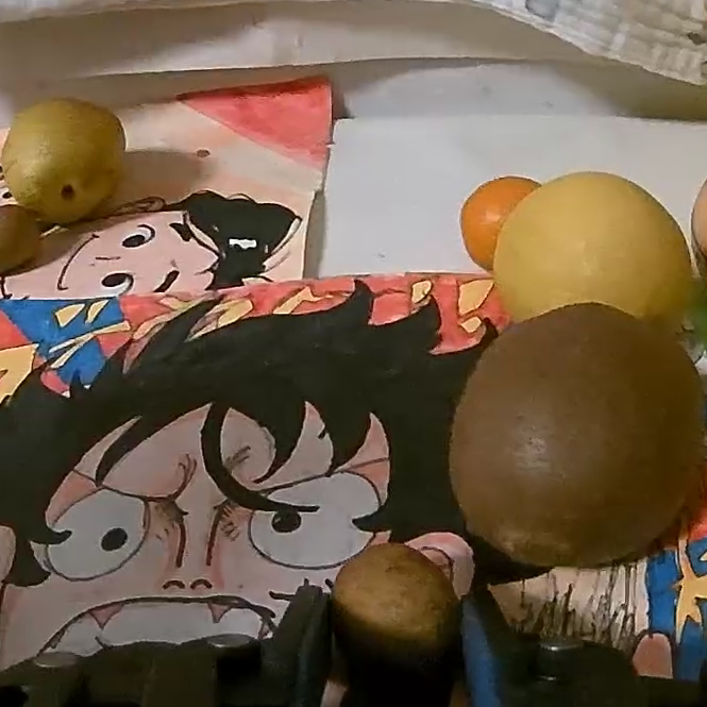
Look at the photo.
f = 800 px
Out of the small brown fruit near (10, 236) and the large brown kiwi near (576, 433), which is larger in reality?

large brown kiwi

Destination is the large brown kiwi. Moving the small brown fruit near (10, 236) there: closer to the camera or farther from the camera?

closer

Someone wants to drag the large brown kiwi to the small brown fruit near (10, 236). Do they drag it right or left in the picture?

left

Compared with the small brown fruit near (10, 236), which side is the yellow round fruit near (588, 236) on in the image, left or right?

right

